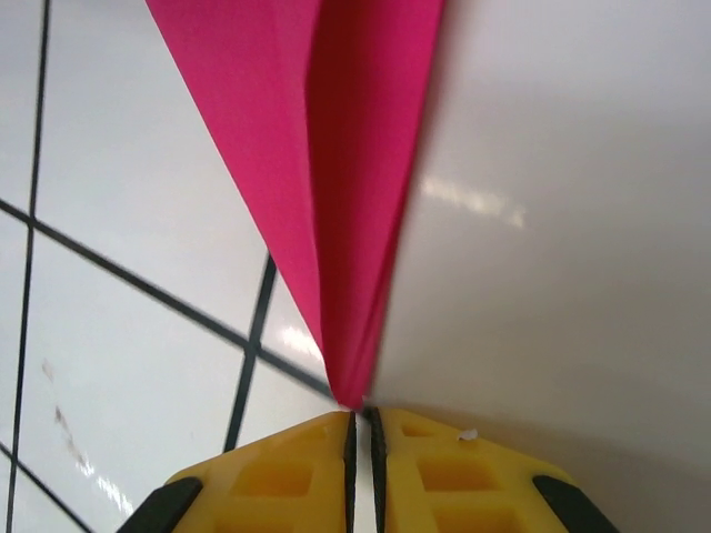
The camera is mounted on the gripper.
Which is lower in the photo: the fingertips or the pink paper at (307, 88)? the fingertips
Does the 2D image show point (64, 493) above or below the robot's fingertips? below
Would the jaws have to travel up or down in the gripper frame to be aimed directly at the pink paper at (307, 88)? up
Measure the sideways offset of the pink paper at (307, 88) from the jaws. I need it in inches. left: 0.5 in
